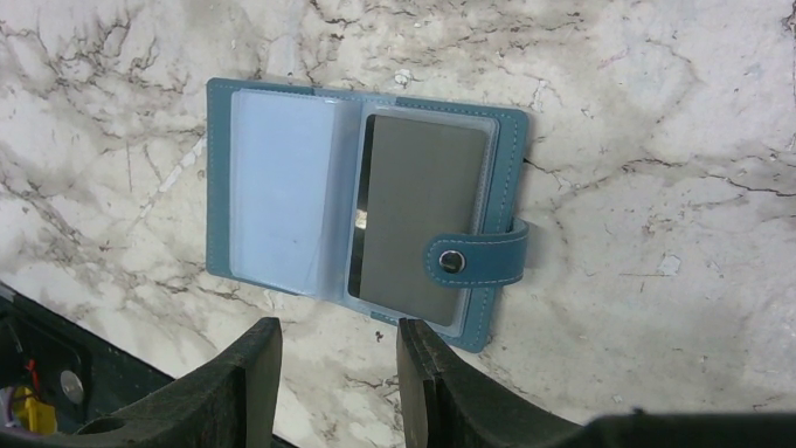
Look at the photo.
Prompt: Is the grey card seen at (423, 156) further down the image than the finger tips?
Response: No.

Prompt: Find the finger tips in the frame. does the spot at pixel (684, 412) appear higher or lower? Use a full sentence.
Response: In the frame, the spot at pixel (684, 412) appears lower than the finger tips.

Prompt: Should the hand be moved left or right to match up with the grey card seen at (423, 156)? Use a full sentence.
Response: To line up with the grey card, the gripper must shift right.

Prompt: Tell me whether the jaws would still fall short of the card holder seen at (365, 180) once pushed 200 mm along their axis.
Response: No.

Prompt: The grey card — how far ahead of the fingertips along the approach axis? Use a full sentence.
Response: Only counting the approach direction, the grey card is forward of the fingertip plane by 88 mm.

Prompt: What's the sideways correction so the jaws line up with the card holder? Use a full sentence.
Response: The arm's lateral step to align the jaws with the card holder is 9 mm to the right.

